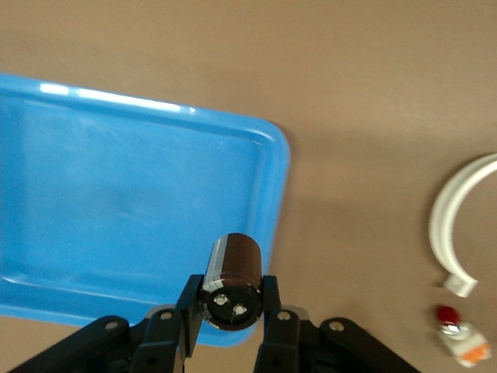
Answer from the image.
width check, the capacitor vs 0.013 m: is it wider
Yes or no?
yes

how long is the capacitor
0.050 m

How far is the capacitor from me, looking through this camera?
0.134 m

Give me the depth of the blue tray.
0.336 m

